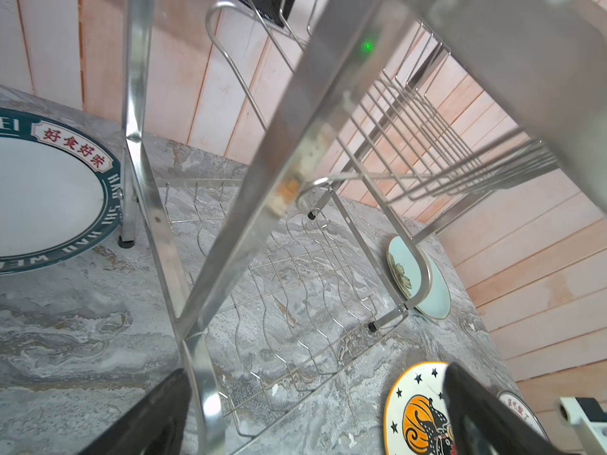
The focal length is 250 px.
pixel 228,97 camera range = 412 millimeters
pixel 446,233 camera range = 787 millimeters
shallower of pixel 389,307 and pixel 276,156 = pixel 276,156
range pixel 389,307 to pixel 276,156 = 474 millimeters
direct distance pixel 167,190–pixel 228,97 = 164 millimeters
